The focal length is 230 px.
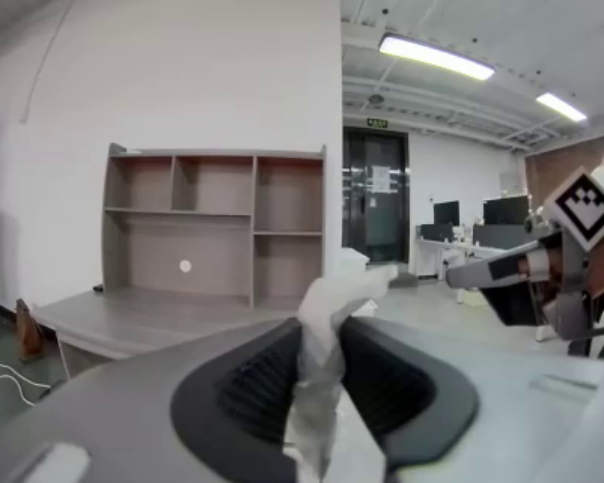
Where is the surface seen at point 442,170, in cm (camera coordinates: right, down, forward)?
(256.8, -124.4, 357.6)

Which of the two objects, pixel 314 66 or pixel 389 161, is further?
pixel 389 161

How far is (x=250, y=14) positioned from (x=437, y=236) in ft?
11.159

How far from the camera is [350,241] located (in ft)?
12.229

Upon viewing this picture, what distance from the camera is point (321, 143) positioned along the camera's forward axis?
90.1 centimetres

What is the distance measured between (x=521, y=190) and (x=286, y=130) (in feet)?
18.488

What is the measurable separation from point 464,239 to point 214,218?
293.9cm

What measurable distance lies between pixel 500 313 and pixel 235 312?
2.355 feet

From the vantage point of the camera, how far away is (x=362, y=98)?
8.970ft

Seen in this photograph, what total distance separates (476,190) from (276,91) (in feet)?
14.636

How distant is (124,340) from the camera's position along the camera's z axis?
483mm

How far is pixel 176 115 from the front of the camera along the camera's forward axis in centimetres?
84.9

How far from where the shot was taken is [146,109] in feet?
2.737

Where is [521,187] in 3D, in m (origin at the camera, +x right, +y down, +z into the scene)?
(4.830, -1.033, 3.639)

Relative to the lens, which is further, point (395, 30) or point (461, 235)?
point (461, 235)

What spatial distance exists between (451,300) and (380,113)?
3.052 meters

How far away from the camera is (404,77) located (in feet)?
7.496

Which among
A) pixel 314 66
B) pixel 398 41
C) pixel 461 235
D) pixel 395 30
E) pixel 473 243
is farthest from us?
pixel 461 235

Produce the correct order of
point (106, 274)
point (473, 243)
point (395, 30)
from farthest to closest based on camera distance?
point (473, 243) → point (395, 30) → point (106, 274)

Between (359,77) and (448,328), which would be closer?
(448,328)

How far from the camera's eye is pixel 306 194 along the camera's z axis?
904 millimetres

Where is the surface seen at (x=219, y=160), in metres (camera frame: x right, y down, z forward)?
(-0.319, -0.304, 0.799)

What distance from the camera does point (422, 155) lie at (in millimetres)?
3553
